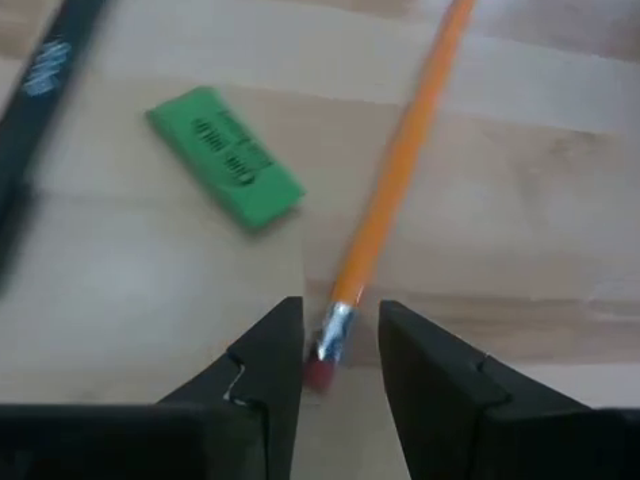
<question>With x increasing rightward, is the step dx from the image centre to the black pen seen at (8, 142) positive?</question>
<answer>no</answer>
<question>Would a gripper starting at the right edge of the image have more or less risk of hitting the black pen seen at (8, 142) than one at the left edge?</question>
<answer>less</answer>
